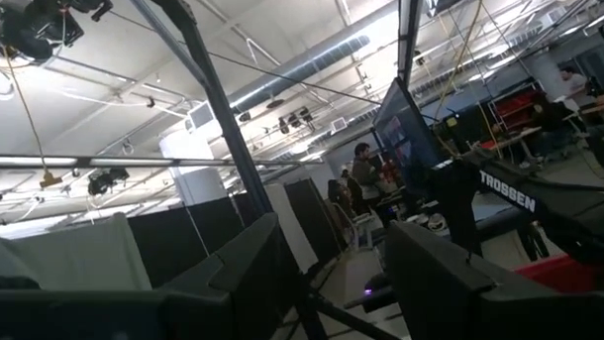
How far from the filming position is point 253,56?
3680 mm

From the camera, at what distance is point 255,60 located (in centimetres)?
378.6

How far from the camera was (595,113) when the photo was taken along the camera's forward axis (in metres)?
4.46

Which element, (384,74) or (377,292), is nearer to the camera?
(377,292)

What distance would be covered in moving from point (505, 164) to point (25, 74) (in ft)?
10.90

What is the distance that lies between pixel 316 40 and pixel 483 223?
3.40 metres

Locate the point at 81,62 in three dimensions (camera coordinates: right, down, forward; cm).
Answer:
(-184.0, -89.4, 264.4)

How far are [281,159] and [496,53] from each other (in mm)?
3804

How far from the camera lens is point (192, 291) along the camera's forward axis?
0.06 m

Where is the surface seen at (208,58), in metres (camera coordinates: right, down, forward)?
(-0.242, -0.287, 0.827)

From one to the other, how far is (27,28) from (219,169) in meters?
2.70

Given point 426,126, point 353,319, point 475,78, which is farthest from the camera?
point 475,78

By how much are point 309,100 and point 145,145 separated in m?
2.51

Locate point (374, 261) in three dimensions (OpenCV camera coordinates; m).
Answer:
(0.317, 0.396, 1.399)

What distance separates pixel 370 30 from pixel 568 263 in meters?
3.44

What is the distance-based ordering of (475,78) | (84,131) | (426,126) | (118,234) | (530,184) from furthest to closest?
(475,78), (84,131), (118,234), (426,126), (530,184)

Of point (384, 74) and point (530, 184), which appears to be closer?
point (530, 184)

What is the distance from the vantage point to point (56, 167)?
2.50 metres

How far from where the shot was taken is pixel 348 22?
378.6 cm

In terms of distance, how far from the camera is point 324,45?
3544 millimetres

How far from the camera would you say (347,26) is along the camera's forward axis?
380.2 cm

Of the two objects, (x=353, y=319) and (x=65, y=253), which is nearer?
(x=353, y=319)

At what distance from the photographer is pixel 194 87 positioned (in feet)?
11.92
